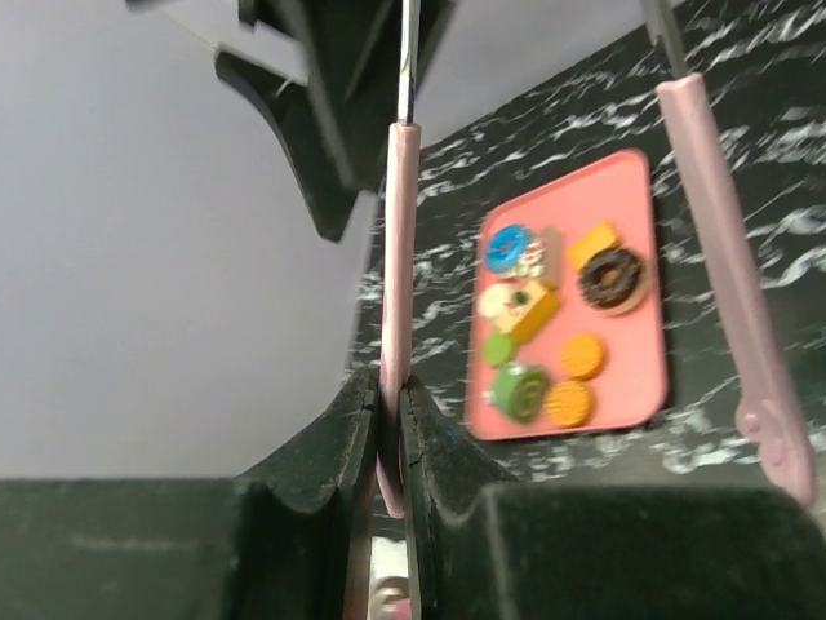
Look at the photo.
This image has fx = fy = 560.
Q1. To reach the blue doughnut at 506,247, which way would the pink-red tray at 640,389 need to slide across the image, right or left?
A1. left

Q2. Is the green roll narrow enough to fit between gripper fingers opened all the way to 2 cm? (Y/N)
A2. N

Q3. Relative to where the pink-red tray at 640,389 is in the frame, is the blue doughnut at 506,247 up or down?
A3. up

Q4. Measured from the green roll, is the blue doughnut at 506,247 up or down in the camera frame?
A4. up

